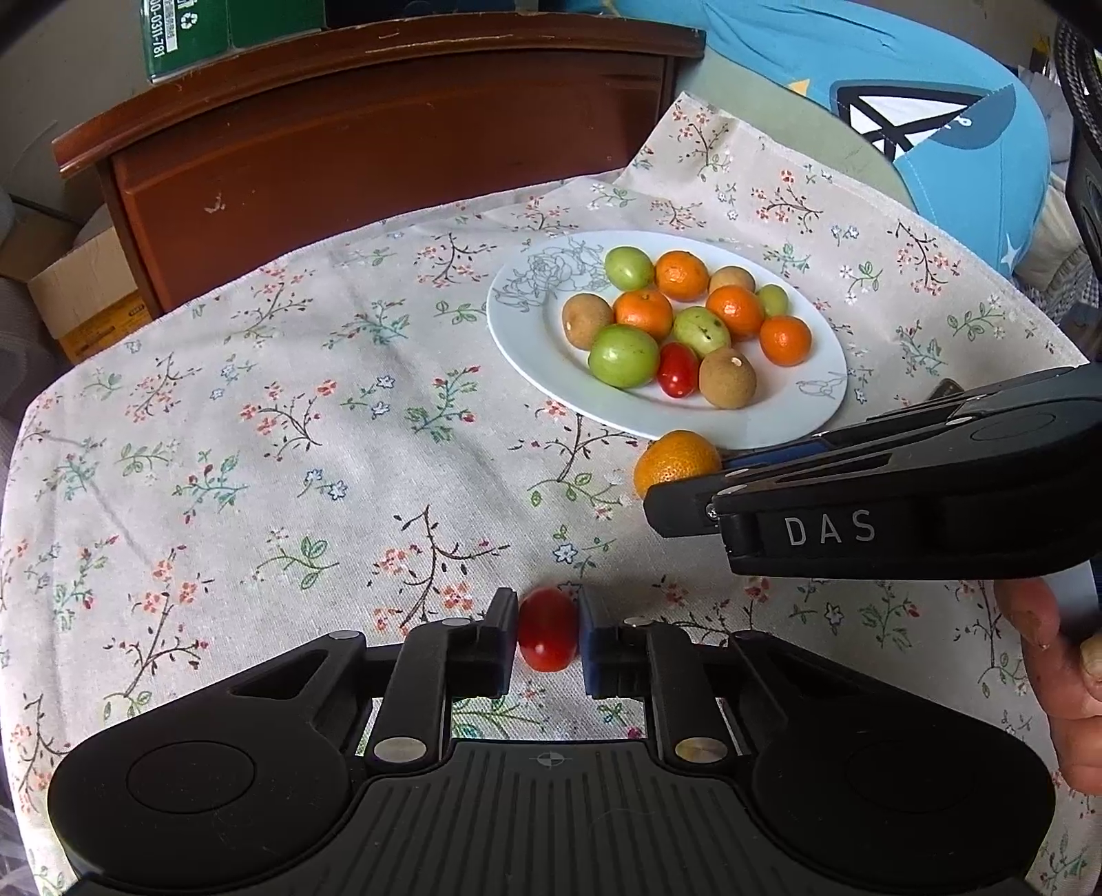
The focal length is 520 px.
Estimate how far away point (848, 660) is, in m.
0.16
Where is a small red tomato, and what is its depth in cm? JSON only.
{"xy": [549, 614], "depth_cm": 14.4}
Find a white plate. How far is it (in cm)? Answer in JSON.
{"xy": [797, 400], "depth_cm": 23.4}
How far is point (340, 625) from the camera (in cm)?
16.6
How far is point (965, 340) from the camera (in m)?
0.25
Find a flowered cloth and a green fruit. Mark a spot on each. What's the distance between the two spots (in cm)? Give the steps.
Flowered cloth: pixel (315, 449), depth ~ 21.4 cm
Green fruit: pixel (625, 353), depth ~ 22.4 cm
Difference across the image ~ 14.5 cm
Depth difference = 22.4 - 21.4 = 1.0 cm
Distance = sqrt(difference across the image**2 + depth difference**2) = sqrt(14.5**2 + 1.0**2) = 14.5 cm
